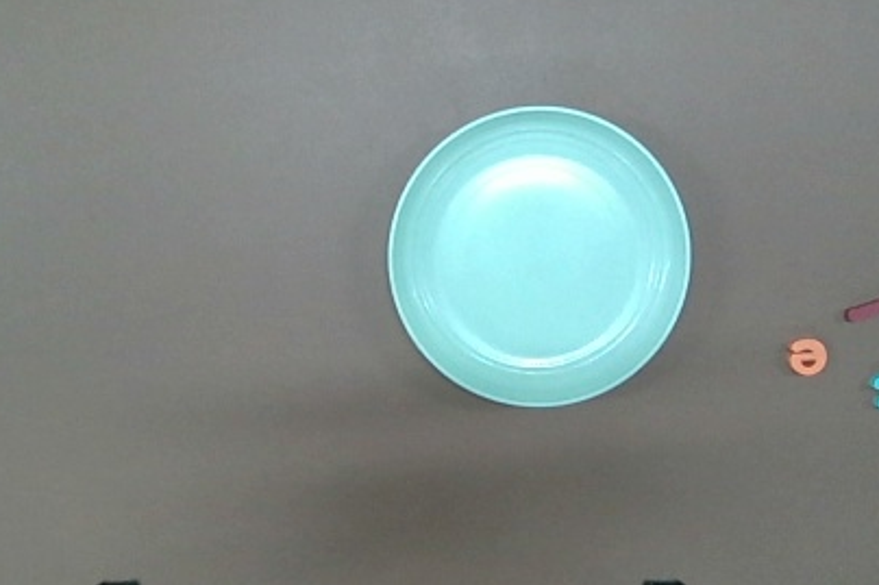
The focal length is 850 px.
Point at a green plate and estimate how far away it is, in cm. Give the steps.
Pixel: (540, 251)
Edge pixels: (388, 256), (690, 256)
Size in pixels = 690 - 388 = 302 px
Real size ≈ 19.7 cm
Distance from the camera = focal length × real size / size in pixels = 850 × 19.7 / 302 = 55.4 cm
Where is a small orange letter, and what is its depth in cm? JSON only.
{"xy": [806, 353], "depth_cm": 57.5}
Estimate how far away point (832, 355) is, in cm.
57.8
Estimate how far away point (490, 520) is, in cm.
59.5
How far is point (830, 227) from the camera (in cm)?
56.9
